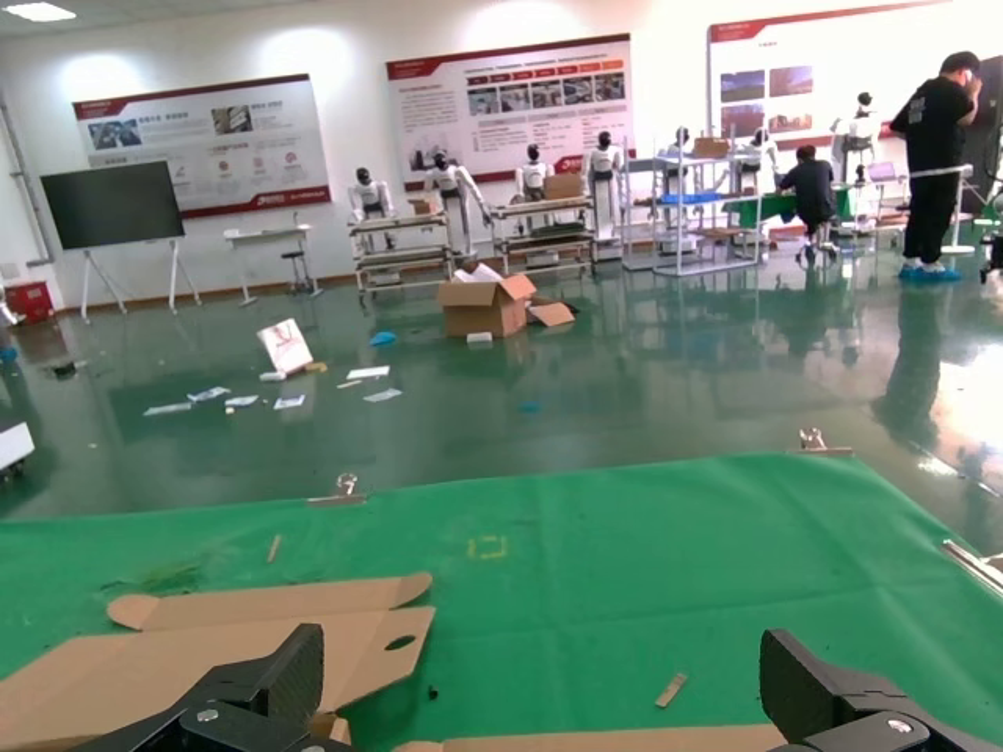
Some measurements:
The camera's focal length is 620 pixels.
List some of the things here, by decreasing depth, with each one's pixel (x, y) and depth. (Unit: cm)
1. black stool: [301, 282]; 729.3 cm
2. small white table: [237, 238]; 704.3 cm
3. white humanoid robot: [369, 198]; 701.5 cm
4. white humanoid robot: [453, 184]; 700.4 cm
5. white metal rack: [541, 251]; 691.9 cm
6. white metal rack: [373, 271]; 690.9 cm
7. white humanoid robot: [530, 177]; 689.4 cm
8. wall poster board: [483, 110]; 689.1 cm
9. wall poster board: [256, 144]; 685.7 cm
10. black display screen: [133, 202]; 681.7 cm
11. white humanoid robot: [602, 166]; 681.1 cm
12. red box: [30, 300]; 667.2 cm
13. wall poster board: [792, 75]; 623.5 cm
14. open brown cardboard box: [497, 309]; 430.5 cm
15. open brown cardboard box: [85, 688]; 45.2 cm

